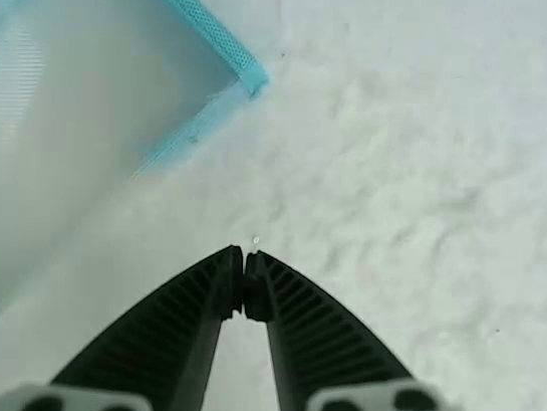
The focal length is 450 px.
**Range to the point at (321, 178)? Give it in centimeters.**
around 21.6 centimeters

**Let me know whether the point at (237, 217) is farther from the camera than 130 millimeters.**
yes

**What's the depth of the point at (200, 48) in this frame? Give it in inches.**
around 8.6 inches

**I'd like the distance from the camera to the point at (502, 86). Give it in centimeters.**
around 21.0 centimeters

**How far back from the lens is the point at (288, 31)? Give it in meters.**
around 0.215 meters

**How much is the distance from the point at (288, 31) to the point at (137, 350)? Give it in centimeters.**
around 17.0 centimeters

